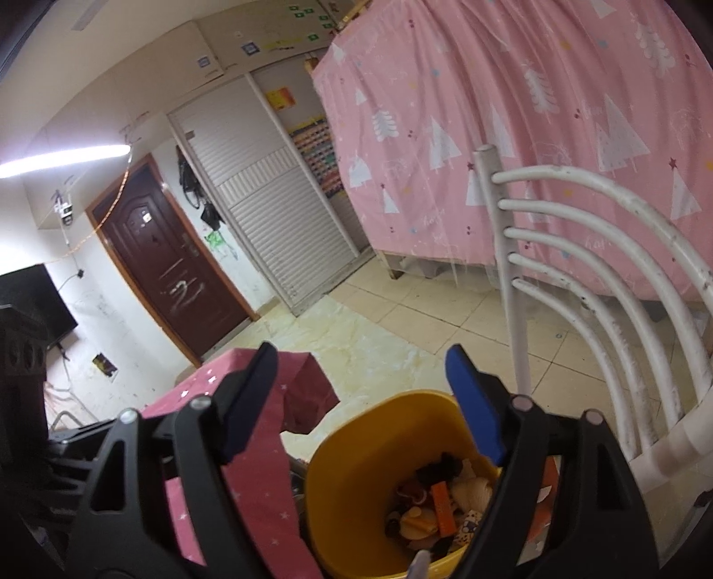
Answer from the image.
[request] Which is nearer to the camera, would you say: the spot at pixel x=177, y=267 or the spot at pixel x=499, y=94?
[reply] The spot at pixel x=499, y=94 is closer to the camera.
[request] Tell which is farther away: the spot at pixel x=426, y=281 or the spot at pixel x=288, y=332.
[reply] The spot at pixel x=288, y=332 is the farther one.
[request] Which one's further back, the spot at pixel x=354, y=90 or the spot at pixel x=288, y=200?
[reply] I think the spot at pixel x=288, y=200.
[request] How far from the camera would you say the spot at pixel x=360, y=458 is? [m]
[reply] Around 0.33m.
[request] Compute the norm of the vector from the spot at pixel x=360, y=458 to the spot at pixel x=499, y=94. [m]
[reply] Looks like 1.02m.
